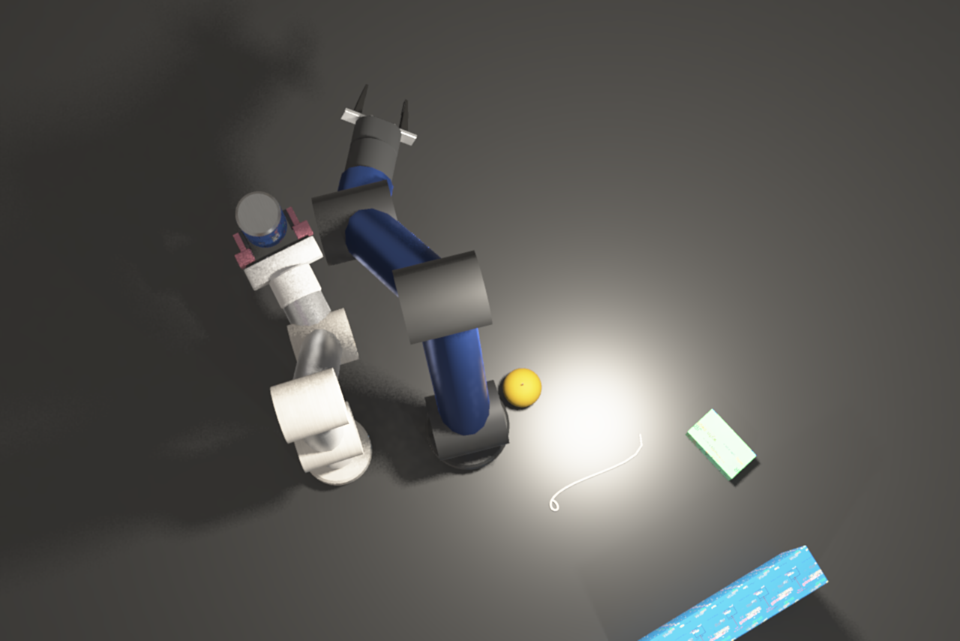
<question>Calculate the distance from the box at [720, 444] to pixel [766, 427].</question>
<answer>about 0.1 metres</answer>
<question>what is distance of pixel [212, 74] to the camera</question>
<answer>about 2.6 metres</answer>
<question>How far back from the lens is the box at [720, 444]?</question>
<answer>about 2.5 metres</answer>
<question>How far from the camera would you say the can at [261, 219] is?</question>
<answer>about 2.4 metres</answer>
<question>i need the depth for pixel [692, 436]</question>
<answer>about 2.5 metres</answer>
